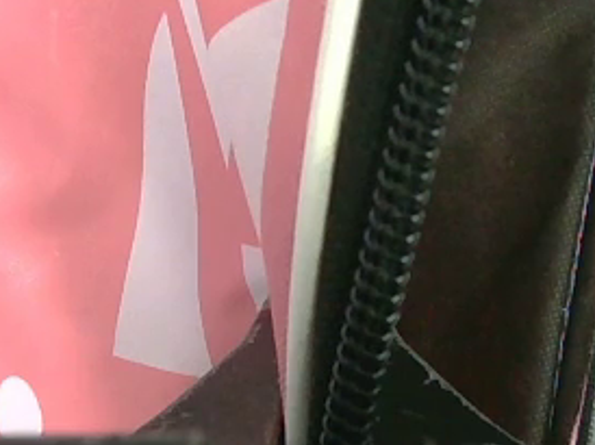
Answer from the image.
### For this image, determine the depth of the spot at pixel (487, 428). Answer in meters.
0.081m.

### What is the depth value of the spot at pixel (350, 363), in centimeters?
7.7cm.

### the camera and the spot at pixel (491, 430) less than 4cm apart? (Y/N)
N.

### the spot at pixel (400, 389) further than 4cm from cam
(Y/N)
Y.

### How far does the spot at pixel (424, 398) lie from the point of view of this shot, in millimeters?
91mm.

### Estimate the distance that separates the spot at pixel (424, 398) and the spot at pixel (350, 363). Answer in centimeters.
1.7cm.

